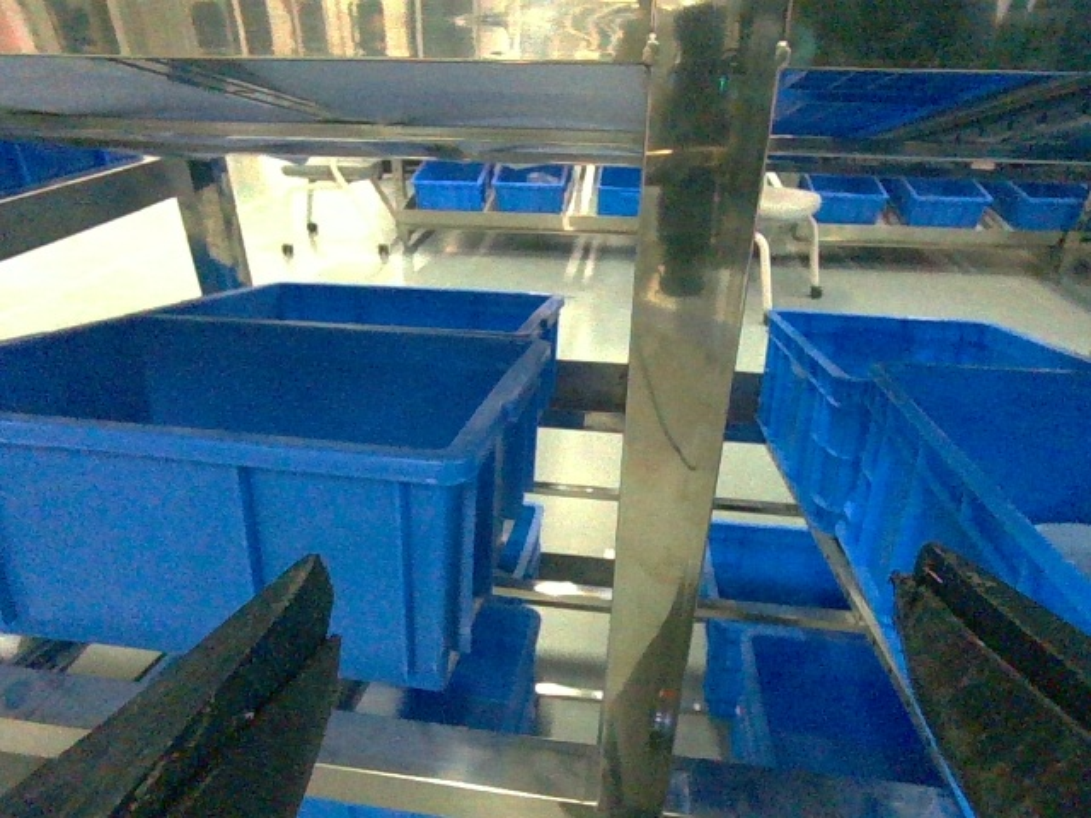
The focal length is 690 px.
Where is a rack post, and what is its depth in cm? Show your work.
Location: (682, 428)
Endpoints: (626, 397), (725, 413)
Span in pixels = sqrt((725 - 626)^2 + (413 - 397)^2) = 100 px
Real span ≈ 3.8 cm
Depth = focal length * real span / span in pixels = 690 * 3.8 / 100 = 26.2 cm
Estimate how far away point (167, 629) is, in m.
0.47
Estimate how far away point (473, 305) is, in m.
1.05
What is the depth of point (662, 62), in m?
0.21
